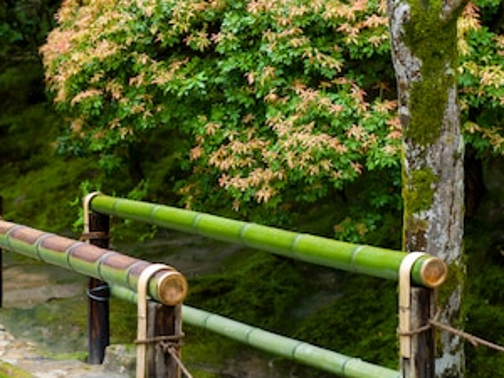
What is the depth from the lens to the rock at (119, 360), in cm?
690.6
